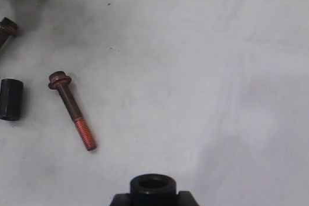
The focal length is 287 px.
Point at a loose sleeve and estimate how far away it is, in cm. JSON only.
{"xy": [10, 98], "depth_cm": 24.4}
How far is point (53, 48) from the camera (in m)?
0.268
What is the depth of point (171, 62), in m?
0.262
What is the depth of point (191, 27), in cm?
26.7
